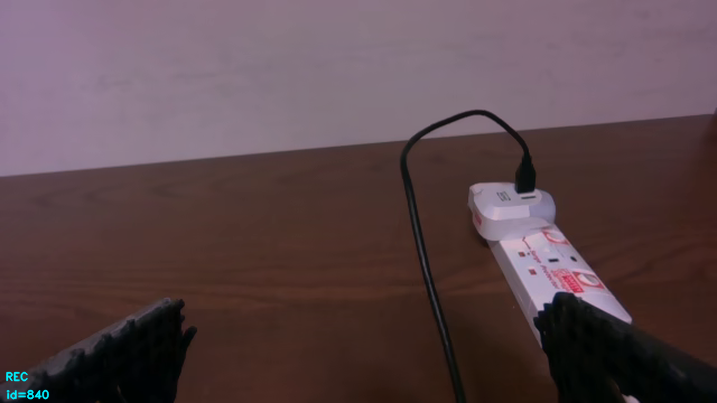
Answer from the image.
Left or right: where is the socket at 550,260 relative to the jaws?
Right!
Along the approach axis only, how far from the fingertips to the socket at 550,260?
Around 0.184 m to go.
